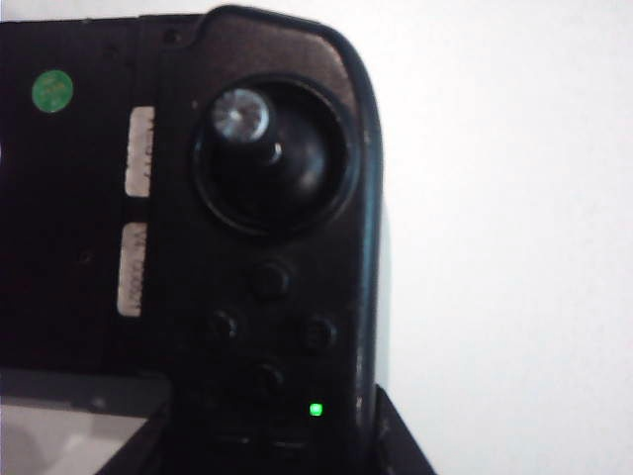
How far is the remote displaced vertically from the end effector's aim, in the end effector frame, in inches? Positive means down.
-2.0

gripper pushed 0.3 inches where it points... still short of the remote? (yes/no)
Yes

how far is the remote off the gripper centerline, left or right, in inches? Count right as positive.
-0.6

